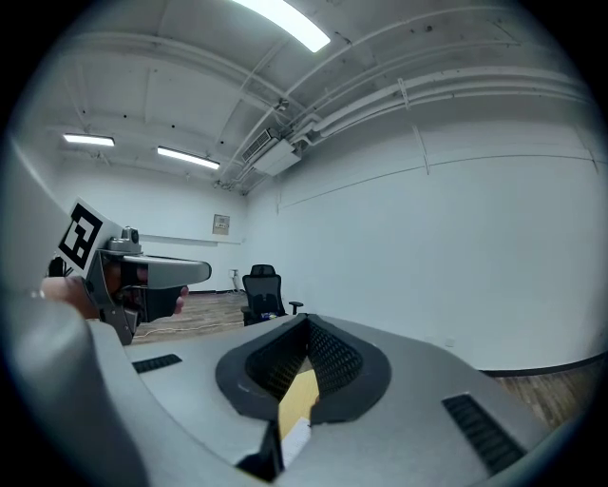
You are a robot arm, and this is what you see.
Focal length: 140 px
### What's the distance to the point at (245,314) from the camera position (cm)?
127 cm

### Which is nearer to us in this shot, the point at (428,209) or the point at (278,141)?
the point at (428,209)

### What distance separates the point at (275,124) from the camera (cm)?
205 cm

### Figure out the depth difference between the point at (225,264) and the closer point at (272,295)
[cm]
206 cm

### What's the distance to the point at (329,211) from the camera position (cm)?
204 cm

### How far would I have to move to get from the point at (225,264) to the point at (275,124) in a straight line (cm)?
370 cm

